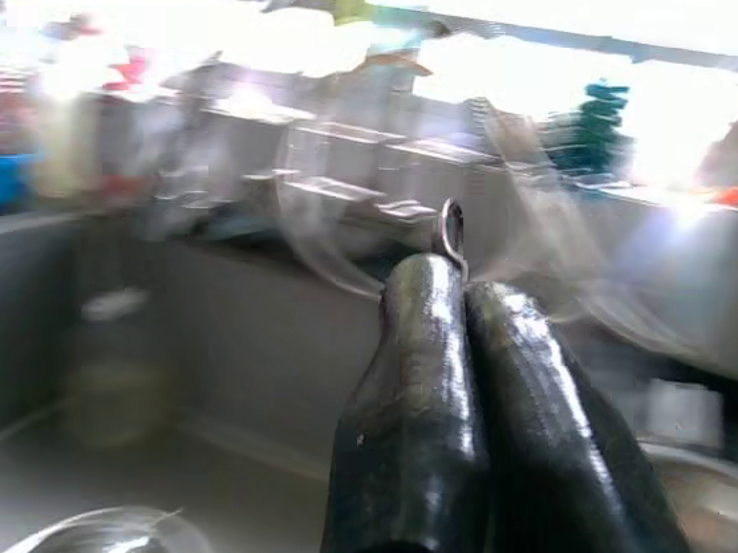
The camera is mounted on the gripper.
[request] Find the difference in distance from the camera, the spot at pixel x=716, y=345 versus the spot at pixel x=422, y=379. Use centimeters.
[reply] approximately 31.5 cm
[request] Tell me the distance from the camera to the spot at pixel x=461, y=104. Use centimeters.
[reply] approximately 49.8 cm
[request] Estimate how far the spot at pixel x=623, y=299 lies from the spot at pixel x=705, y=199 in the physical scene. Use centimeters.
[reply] approximately 13.4 cm
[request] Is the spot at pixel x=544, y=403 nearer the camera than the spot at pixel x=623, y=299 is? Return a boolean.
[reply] true
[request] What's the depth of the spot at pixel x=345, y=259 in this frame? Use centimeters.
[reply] approximately 51.5 cm
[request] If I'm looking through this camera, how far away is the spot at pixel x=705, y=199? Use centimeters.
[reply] approximately 44.4 cm
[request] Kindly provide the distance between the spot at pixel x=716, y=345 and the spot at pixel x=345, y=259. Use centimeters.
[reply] approximately 31.2 cm
